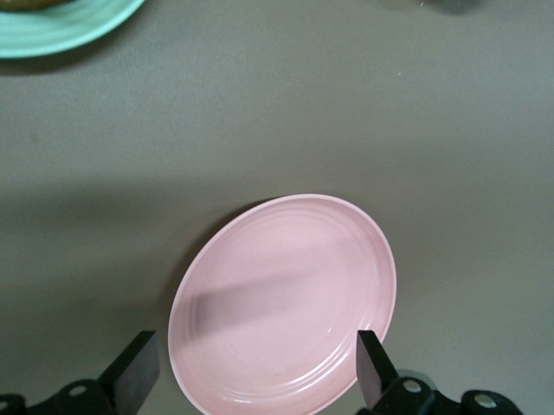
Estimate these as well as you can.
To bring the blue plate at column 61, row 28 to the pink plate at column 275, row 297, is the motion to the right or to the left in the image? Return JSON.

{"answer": "right"}

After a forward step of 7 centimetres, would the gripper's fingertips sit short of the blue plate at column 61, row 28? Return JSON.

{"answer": false}

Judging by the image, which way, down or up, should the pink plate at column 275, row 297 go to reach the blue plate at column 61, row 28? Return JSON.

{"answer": "up"}

